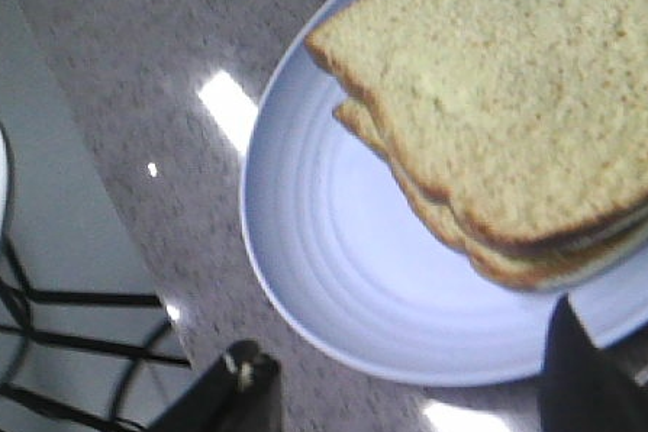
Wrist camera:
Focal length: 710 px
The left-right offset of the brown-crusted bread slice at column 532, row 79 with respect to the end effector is 0.045 m right.
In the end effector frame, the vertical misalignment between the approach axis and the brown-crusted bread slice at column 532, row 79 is 0.020 m up.
